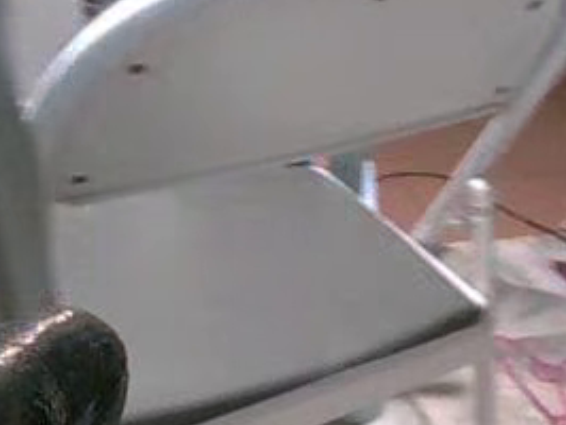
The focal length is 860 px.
### How far is the point at (367, 247) from where the picture was taken?
A. 86.2 cm B. 405.1 cm C. 186.9 cm D. 39.8 cm
A.

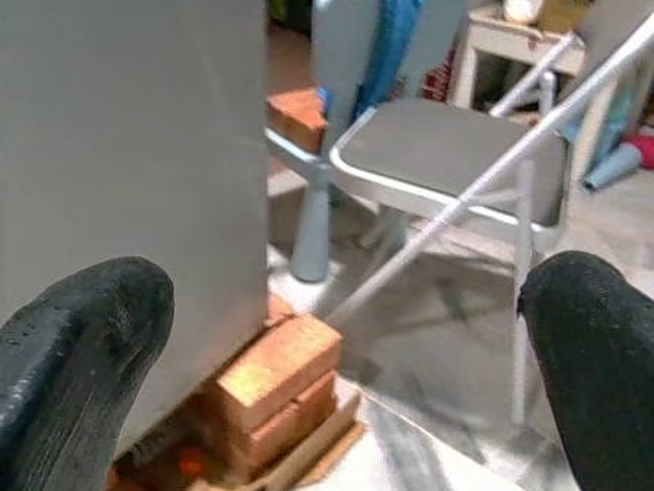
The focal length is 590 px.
### How far is the point at (415, 86) from where the picture was taken?
A. 188.6 cm B. 84.7 cm C. 126.4 cm
C.

